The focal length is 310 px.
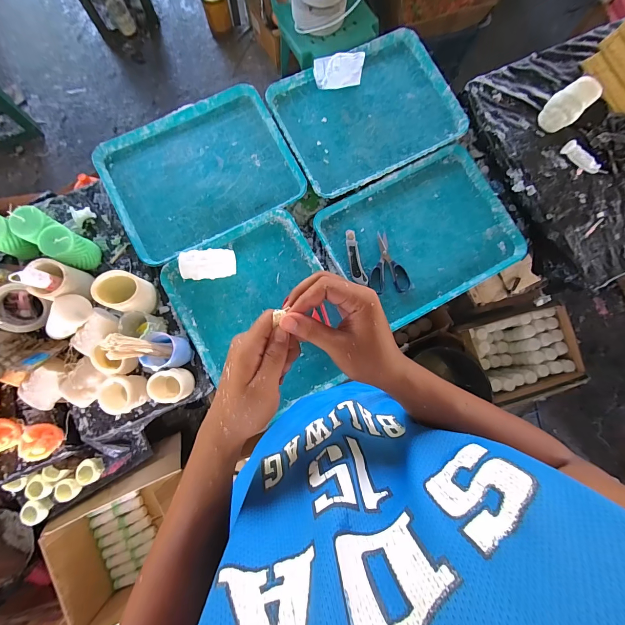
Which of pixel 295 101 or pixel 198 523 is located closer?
pixel 198 523

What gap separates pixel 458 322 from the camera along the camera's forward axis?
4.524ft

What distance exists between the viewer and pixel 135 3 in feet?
5.179

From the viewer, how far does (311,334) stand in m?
0.295

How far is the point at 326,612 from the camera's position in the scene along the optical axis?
0.188m

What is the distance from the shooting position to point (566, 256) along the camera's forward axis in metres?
0.730

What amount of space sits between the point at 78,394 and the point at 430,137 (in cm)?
101.9

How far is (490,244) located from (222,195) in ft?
2.207

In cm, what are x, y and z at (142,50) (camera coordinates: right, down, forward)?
(-87.0, -134.2, 158.5)

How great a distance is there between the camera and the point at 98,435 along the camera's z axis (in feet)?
2.242

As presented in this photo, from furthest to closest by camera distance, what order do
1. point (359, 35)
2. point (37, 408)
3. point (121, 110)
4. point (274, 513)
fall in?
point (121, 110), point (359, 35), point (37, 408), point (274, 513)

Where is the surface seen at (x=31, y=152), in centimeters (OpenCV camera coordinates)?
(-133.6, -76.1, 147.2)

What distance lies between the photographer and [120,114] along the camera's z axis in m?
1.536

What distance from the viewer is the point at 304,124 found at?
79.9 centimetres

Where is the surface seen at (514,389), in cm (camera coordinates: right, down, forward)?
(77.8, 29.6, 119.3)

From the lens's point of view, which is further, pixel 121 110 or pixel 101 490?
pixel 121 110

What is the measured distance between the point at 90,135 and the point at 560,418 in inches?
100.87

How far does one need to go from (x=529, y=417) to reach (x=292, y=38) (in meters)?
1.850

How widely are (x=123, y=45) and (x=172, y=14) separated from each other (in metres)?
0.308

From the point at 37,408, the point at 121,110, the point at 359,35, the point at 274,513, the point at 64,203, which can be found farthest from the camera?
the point at 121,110

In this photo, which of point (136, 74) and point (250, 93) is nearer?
point (250, 93)

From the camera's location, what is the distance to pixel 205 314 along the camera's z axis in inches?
28.89

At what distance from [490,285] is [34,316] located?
1.315 metres
